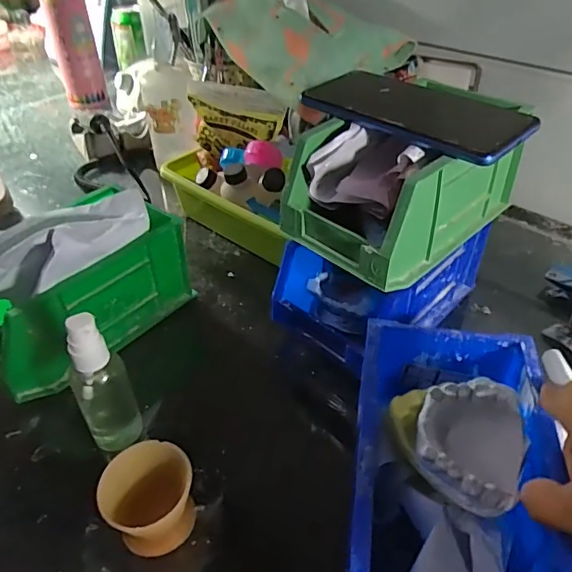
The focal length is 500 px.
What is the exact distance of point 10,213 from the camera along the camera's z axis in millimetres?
612

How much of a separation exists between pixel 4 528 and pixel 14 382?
9.5 cm

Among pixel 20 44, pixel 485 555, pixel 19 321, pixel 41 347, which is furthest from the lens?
pixel 20 44

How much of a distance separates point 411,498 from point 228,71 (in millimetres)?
553

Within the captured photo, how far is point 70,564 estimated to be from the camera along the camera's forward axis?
305mm

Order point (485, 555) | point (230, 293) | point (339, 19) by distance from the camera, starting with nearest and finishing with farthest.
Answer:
point (485, 555), point (230, 293), point (339, 19)

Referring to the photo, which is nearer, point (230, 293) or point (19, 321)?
point (19, 321)

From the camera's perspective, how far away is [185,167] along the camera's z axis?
546 mm

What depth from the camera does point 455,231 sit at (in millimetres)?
371

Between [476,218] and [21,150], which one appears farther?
[21,150]

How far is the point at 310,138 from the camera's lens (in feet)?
1.120

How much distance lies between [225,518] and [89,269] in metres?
0.195

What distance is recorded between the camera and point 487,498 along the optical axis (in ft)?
0.830

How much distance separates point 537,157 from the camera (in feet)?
1.796

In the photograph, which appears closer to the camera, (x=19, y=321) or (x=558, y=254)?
(x=19, y=321)

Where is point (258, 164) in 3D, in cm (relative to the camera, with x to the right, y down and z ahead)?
(-2.6, -11.7, 48.0)

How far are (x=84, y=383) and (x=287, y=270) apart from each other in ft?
0.543

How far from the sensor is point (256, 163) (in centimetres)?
47.9

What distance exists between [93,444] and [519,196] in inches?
19.81

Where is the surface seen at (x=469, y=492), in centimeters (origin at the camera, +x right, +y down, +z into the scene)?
(9.0, 10.2, 25.1)

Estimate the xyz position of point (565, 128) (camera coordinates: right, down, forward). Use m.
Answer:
(0.297, -0.167, 0.525)

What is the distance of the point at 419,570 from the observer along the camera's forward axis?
0.245m

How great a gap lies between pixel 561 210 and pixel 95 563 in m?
0.550
